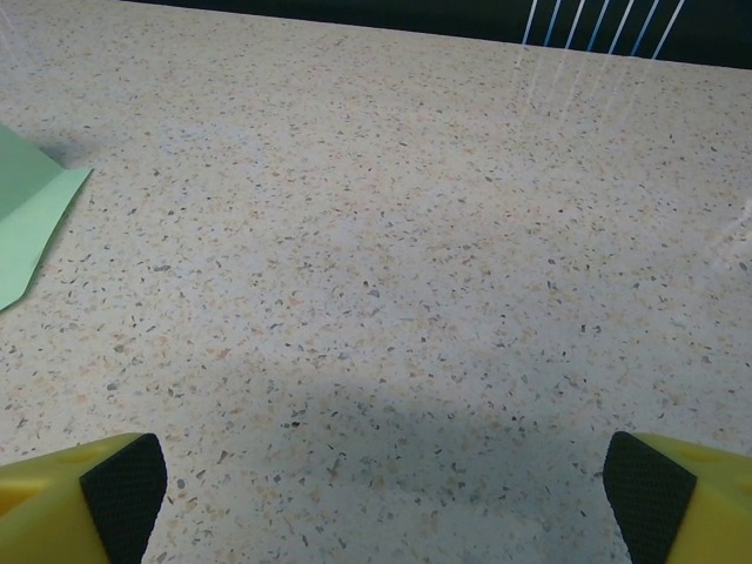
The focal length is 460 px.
> how much do we translate the arm in the plane at right angles to the fingers to target the paper located at (38, 188)
[centimetres]
18.7 to the left and 1.1 up
